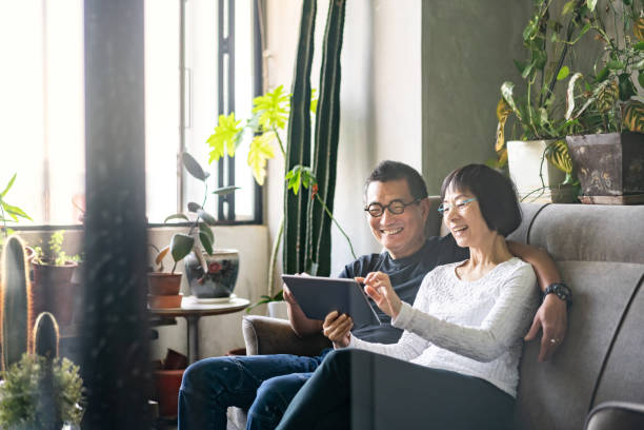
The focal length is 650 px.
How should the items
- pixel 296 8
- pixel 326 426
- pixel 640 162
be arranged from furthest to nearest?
pixel 296 8
pixel 640 162
pixel 326 426

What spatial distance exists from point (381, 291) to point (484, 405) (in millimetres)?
307

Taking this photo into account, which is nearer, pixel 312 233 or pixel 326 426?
pixel 326 426

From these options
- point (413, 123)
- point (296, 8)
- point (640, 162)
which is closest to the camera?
point (640, 162)

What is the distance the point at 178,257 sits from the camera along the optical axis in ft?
7.10

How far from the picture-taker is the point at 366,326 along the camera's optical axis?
1.66m

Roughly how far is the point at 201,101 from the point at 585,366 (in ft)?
5.54

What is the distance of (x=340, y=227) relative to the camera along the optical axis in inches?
102

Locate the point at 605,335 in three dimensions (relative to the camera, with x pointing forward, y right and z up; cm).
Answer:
(125, 55, -23)

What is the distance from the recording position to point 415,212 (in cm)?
173

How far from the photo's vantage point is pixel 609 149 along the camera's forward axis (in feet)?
5.08

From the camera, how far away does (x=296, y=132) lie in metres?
2.40

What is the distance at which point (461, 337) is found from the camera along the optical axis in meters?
1.28

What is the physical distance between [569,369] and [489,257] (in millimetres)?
292

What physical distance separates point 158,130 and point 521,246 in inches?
48.0

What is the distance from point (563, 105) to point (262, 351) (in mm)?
1264

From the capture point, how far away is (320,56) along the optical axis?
2680 mm

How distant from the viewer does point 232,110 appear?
2.91 meters

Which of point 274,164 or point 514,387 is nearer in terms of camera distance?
point 514,387

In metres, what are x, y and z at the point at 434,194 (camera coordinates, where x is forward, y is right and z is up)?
(2.21, 0.38, 0.07)

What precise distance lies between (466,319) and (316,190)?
105 cm

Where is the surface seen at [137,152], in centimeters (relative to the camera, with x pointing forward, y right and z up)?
(22, -6, 2)

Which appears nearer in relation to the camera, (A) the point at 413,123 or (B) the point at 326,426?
(B) the point at 326,426
